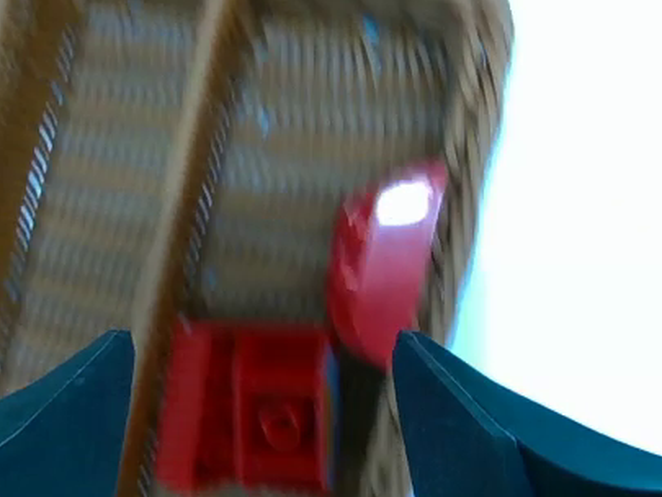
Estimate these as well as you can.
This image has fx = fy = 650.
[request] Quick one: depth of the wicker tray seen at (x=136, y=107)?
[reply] 0.289 m
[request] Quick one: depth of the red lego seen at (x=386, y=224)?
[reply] 0.200 m
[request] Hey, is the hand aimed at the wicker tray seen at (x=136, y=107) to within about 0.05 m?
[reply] No
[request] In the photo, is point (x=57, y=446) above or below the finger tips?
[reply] Below
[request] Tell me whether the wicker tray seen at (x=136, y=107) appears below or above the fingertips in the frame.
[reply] Above
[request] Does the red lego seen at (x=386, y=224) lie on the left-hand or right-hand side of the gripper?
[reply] Right
